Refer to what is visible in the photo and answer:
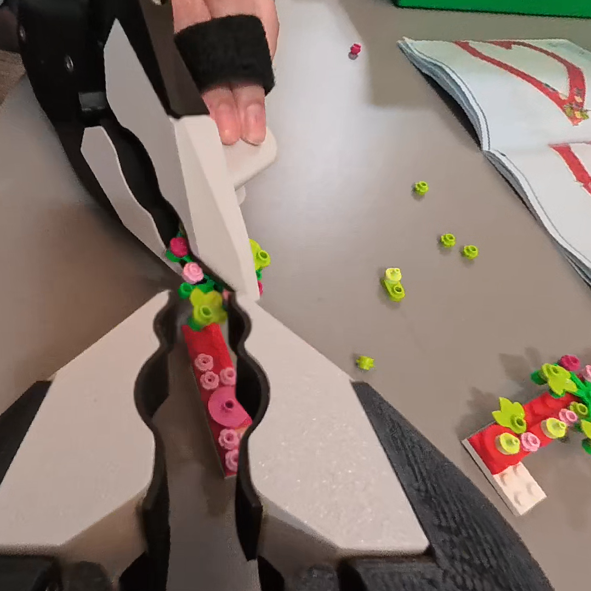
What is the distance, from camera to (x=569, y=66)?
0.403 m

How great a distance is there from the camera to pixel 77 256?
19.1 cm

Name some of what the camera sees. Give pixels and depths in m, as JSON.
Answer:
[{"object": "open instruction booklet", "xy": [589, 163], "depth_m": 0.337}]

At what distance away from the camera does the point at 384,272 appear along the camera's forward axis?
0.767 feet

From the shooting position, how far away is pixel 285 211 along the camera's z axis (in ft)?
0.810

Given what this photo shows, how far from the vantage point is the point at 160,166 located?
0.151m

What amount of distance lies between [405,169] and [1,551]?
286 millimetres

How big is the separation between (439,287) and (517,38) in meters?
0.305

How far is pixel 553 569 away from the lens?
7.04 inches

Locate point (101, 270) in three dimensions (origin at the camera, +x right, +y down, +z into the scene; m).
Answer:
(-0.091, -0.011, 0.191)

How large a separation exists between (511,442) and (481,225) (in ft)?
0.454

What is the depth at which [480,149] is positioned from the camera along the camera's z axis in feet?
1.082

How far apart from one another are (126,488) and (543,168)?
0.328 meters

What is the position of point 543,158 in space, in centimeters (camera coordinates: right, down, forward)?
(14.8, -8.3, 32.9)

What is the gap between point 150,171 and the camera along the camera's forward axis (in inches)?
6.95
